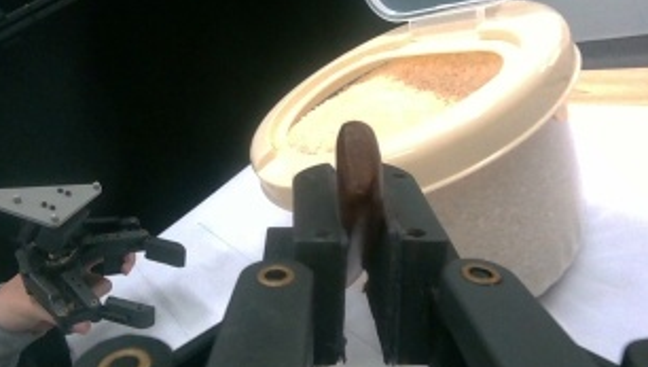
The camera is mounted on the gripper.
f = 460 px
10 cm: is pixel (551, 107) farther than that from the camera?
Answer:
yes
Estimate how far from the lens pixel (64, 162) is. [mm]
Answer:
It's about 1109 mm away.
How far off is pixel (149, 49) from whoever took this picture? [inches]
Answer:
Roughly 46.1 in from the viewpoint.
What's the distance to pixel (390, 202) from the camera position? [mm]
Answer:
The camera is 90 mm from pixel (390, 202).
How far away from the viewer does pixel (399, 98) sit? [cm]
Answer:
It's roughly 32.7 cm from the lens.
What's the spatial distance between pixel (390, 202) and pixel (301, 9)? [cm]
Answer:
They're about 141.3 cm apart.
